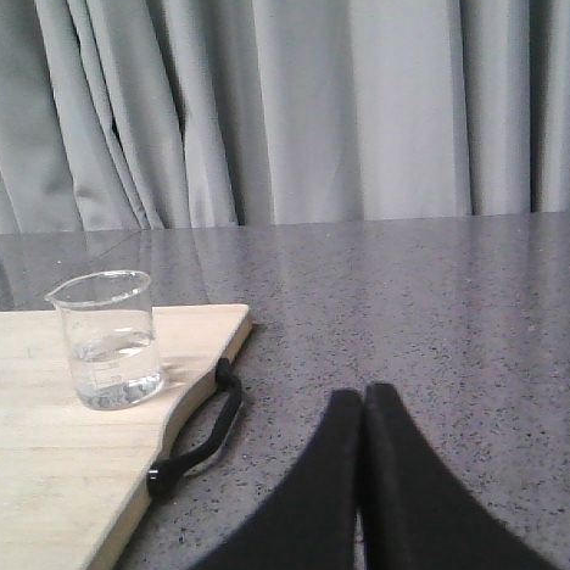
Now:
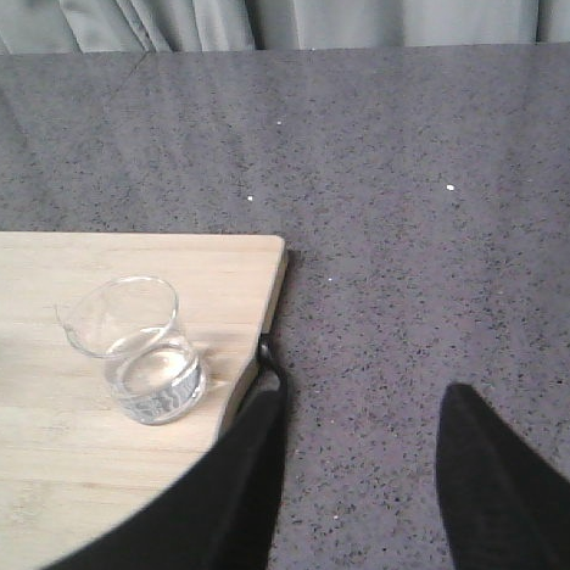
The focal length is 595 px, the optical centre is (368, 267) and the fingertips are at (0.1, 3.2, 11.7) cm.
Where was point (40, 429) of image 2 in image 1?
out of view
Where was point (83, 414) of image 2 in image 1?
[41, 407]
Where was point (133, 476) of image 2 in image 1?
[82, 441]
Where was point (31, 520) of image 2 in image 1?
out of view
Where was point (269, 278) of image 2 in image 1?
[233, 325]
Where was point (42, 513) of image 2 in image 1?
out of view
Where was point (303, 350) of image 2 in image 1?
[260, 378]
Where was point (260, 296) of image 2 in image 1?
[222, 335]
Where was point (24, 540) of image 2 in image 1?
out of view
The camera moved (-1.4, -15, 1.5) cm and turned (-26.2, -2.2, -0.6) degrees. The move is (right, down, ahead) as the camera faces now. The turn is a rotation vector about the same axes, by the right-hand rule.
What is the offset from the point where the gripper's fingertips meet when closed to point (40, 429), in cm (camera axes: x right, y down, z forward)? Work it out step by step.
Match in image 1: out of view, so can't triangulate
Depth by eye ~ 30.0 cm
Right of the camera ~ -16.3 cm
Down from the camera ~ 8.1 cm
From the fingertips = (right, down, depth) - fingertips = (-16.3, 8.1, 30.0) - (0.1, 3.2, 11.7) = (-16.4, 4.9, 18.3) cm
If I closed now, would that point be between the fingertips? no
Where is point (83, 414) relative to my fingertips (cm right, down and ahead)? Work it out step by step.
Match in image 1: (41, 407)
Lens distortion: small
Without the rotation = (41, 407) rotated by (26.2, 2.2, 0.6) degrees = (70, 127)
Parallax in y = 127 - 414 = -287 px
Pixels from centre = 127 - 267 = -140 px
Depth = (focal length * move down - pixels from centre * move ahead) / parallax = (595 * (-15) - (-140) * 1.5) / (-287) = (-8925 - (-210)) / (-287) = -8715 / (-287) = 30.4 cm
Right of the camera = (x - centre x) * depth / focal length = (83 - 368) * 30.4 / 595 = -14.6 cm
Down from the camera = (y - centre y) * depth / focal length = (414 - 267) * 30.4 / 595 = 7.5 cm
From the fingertips = (right, down, depth) - fingertips = (-14.6, 7.5, 30.4) - (0.1, 3.2, 11.7) = (-14.7, 4.3, 18.7) cm
If I closed now, would that point be between the fingertips? no
